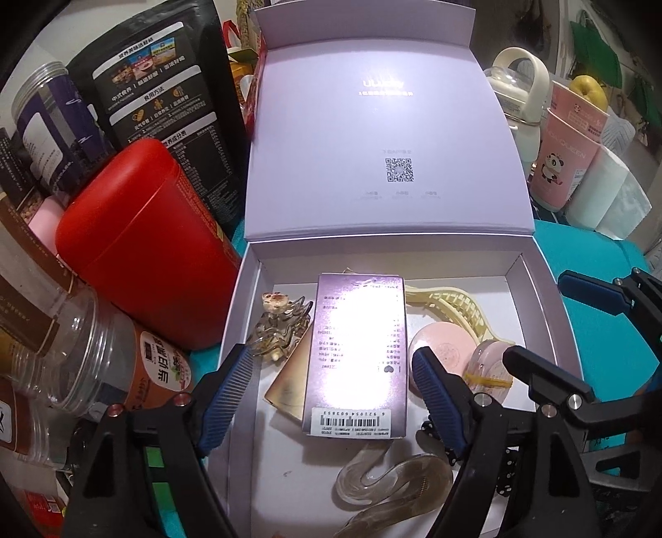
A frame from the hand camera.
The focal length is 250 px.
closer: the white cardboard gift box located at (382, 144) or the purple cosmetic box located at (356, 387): the purple cosmetic box
